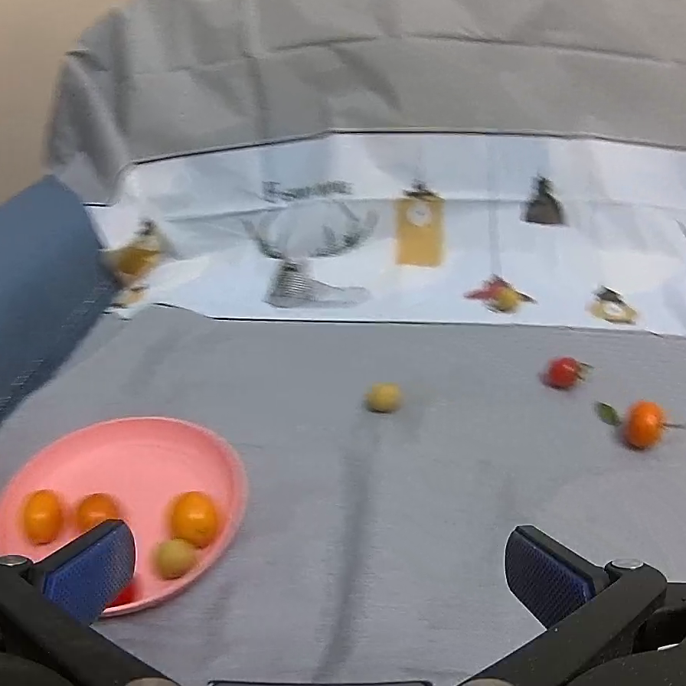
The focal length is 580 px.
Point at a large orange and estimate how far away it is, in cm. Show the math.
Position in the image: (192, 514)
Endpoints: (194, 491), (194, 544)
Size in the image = 544 − 491 = 53 px
Actual size ≈ 3.7 cm
Depth = focal length × actual size ÷ size in the image = 580 × 3.7 ÷ 53 = 40.5 cm
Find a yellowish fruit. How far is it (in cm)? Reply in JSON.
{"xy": [174, 555], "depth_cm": 35.9}
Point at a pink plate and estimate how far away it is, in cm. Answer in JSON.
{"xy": [145, 462], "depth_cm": 45.7}
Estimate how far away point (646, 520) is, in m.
0.36
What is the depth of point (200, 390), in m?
0.55
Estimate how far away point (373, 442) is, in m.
0.47
